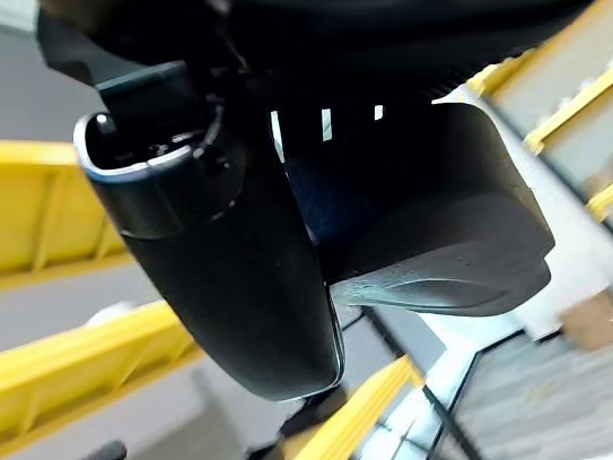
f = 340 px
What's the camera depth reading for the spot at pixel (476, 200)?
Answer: 8.3 centimeters
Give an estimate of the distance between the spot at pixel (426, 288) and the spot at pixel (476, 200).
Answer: 3.4 centimeters
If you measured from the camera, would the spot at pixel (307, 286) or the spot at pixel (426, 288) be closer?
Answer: the spot at pixel (307, 286)
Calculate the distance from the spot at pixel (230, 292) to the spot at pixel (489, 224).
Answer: 6.7 centimeters
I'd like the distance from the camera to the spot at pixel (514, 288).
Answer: 11.7 centimeters
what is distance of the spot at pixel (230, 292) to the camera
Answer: 6.6 centimeters
